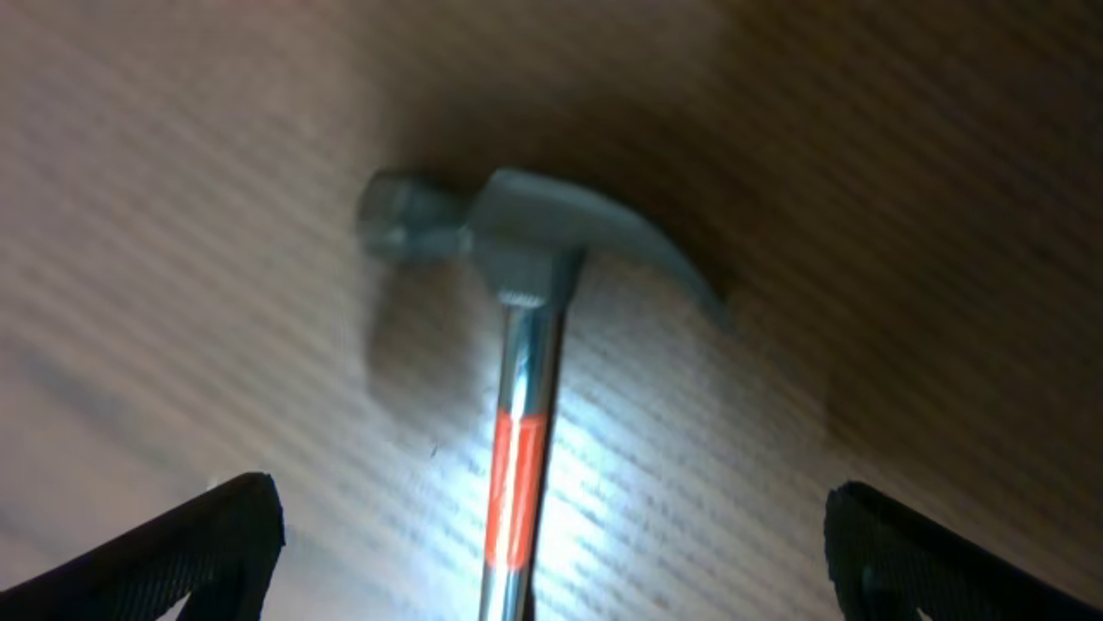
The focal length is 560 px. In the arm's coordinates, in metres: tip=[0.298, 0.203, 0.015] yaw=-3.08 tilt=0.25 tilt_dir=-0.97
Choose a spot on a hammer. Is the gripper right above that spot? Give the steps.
Hammer: pixel (526, 226)
Where the gripper would land: (565, 441)
Gap right in the image ≈ -0.006 m
Gap up in the image ≈ 0.047 m
Image right, in the arm's axes = (cos(yaw), sin(yaw)) = (cos(-3.08), sin(-3.08)) = (-0.998, -0.062)
Image up, in the arm's axes = (-sin(yaw), cos(yaw)) = (0.062, -0.998)
Move = gap right · image right + gap up · image up = -0.006 · (-0.998, -0.062) + 0.047 · (0.062, -0.998) = (0.009, -0.047) m
New position = tip + move = (0.298, 0.203) + (0.009, -0.047) = (0.307, 0.156) m
Length of the move = √(0.009² + (-0.047)²) = 0.048 m
Lined up (within 0.02 m)? 0.048 ≥ 0.02, so no
